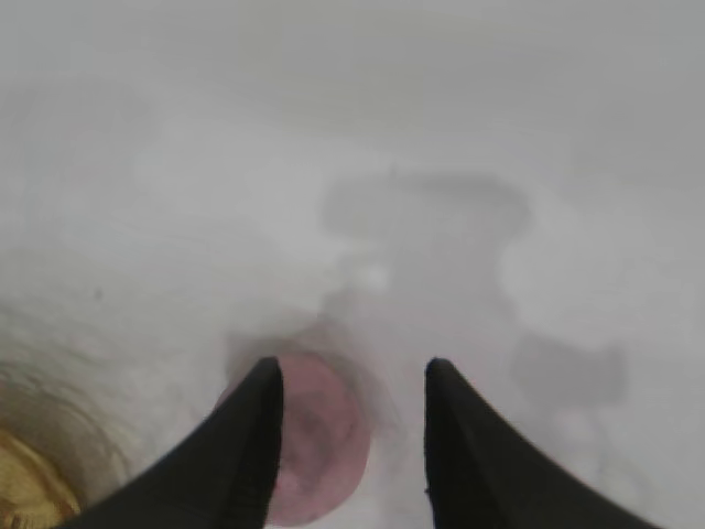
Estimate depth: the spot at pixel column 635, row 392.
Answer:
21.4 cm
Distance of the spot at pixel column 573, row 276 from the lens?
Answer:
21.8 cm
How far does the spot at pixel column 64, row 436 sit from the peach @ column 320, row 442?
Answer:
12.0 cm
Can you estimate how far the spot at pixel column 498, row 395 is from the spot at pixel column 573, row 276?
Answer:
5.4 cm
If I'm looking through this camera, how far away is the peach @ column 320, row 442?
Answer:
20.3 cm
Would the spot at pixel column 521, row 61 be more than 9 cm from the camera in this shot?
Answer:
yes
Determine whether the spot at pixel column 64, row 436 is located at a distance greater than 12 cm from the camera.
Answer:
yes
